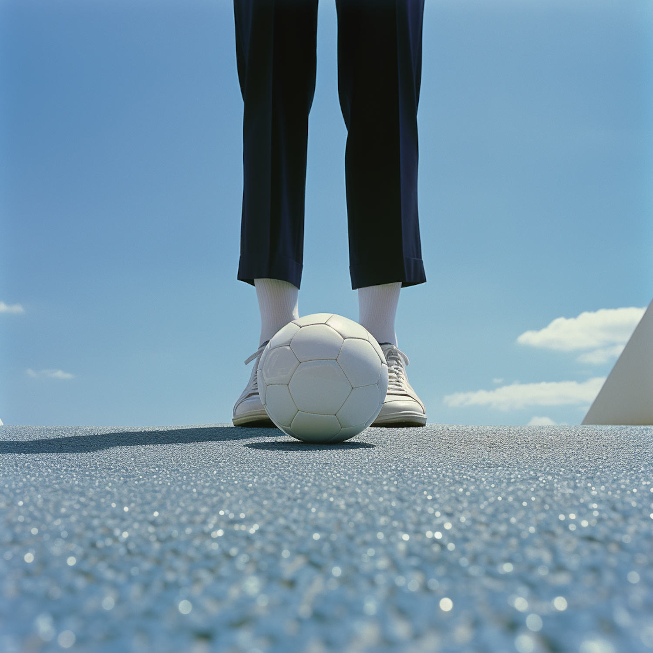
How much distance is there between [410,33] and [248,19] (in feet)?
2.02

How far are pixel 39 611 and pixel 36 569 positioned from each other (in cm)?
8

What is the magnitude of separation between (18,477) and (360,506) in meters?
0.51

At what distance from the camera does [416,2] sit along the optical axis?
79.6 inches

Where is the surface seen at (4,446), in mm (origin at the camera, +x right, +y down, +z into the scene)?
(-749, 279, 1199)

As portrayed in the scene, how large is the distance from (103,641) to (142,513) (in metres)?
0.23

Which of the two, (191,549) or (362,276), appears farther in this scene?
(362,276)

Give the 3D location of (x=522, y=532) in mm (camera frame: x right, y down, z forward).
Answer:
(167, 175, 439)

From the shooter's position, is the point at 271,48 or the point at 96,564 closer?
the point at 96,564

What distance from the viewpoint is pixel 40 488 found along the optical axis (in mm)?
638

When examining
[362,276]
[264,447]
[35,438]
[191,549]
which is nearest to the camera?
[191,549]

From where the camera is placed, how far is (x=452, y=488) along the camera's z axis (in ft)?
1.98

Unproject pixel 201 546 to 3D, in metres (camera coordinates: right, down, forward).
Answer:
(-0.10, 0.17, 0.41)

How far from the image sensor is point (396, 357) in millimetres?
1781

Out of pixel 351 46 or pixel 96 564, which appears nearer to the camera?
pixel 96 564

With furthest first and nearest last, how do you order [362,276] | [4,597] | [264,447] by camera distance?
[362,276]
[264,447]
[4,597]

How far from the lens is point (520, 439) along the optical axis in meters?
1.34

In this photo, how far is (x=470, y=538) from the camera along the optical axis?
16.6 inches

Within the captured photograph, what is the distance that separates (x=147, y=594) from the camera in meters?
0.33

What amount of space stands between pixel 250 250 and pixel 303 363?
0.78m

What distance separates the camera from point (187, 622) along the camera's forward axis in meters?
0.29

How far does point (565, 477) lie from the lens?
71 centimetres

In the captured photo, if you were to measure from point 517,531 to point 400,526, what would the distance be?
0.10 m
